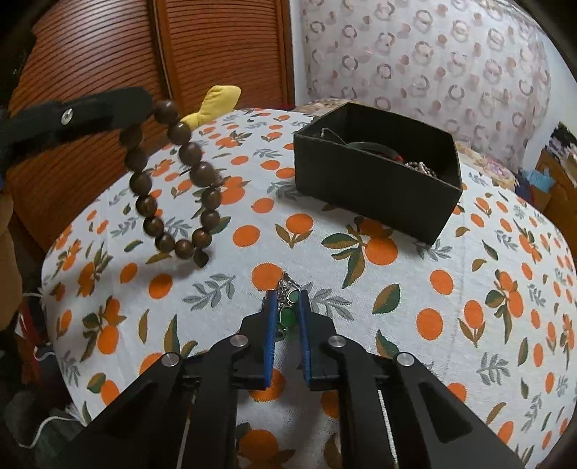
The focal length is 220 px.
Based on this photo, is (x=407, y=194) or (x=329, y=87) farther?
(x=329, y=87)

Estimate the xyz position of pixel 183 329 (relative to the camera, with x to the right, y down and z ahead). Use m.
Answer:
(-0.066, 0.055, 0.122)

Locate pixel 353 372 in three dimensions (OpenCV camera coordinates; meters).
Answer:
(0.022, 0.043, 0.062)

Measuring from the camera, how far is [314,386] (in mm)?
66

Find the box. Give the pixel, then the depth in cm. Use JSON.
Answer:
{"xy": [375, 180], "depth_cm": 14.2}

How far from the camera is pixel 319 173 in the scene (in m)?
0.17

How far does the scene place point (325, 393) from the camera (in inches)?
3.78

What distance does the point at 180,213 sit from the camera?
0.628 feet

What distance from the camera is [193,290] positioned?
14.0 cm

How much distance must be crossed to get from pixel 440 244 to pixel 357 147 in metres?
0.15

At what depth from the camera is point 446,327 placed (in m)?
0.11

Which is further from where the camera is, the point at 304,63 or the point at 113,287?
the point at 304,63

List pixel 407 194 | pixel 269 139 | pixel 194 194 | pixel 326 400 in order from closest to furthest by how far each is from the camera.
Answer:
pixel 326 400 < pixel 407 194 < pixel 194 194 < pixel 269 139

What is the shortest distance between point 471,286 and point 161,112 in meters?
0.22

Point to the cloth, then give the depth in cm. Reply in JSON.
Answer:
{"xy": [432, 288], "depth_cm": 12.8}

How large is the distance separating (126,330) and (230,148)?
24.3 cm

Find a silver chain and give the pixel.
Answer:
(287, 310)

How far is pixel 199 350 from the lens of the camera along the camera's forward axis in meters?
0.11

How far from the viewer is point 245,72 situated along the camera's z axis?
809 mm

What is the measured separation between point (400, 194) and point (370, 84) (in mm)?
2058
